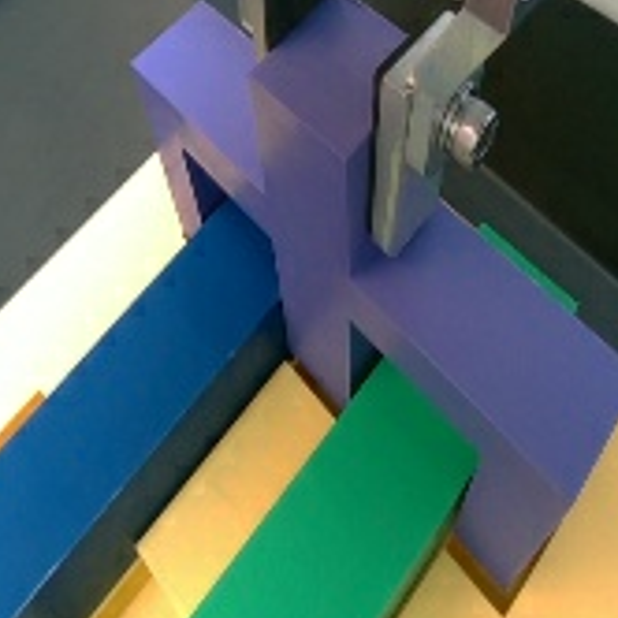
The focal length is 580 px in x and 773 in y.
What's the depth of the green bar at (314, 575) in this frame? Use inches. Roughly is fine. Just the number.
6
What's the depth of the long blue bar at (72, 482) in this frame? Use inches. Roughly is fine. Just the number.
7
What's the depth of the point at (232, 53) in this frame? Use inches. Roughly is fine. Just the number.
7
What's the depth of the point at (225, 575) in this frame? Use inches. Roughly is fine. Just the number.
6
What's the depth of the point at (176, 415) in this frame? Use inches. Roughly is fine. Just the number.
7
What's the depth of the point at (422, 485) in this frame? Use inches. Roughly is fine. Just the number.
6
